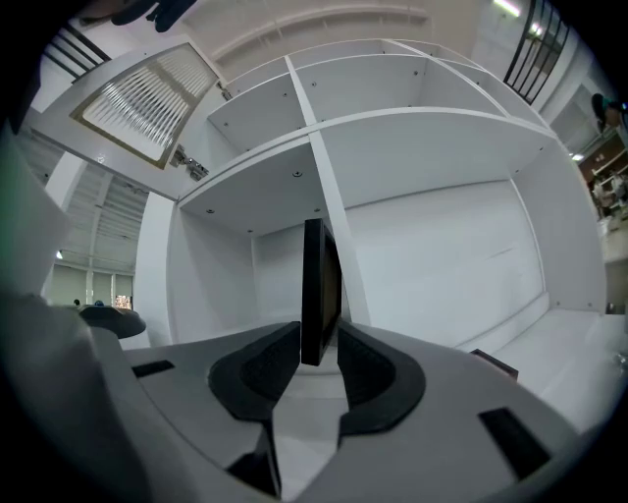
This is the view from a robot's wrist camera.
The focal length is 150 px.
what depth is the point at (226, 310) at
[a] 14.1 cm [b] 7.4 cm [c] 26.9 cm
c
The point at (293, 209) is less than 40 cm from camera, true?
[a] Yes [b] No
a
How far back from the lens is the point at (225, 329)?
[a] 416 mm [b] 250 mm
b
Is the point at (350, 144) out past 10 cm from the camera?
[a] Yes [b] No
a
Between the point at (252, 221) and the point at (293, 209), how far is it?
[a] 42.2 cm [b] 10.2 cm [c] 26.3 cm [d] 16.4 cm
b
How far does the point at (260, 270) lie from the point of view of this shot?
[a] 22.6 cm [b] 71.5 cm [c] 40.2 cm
c
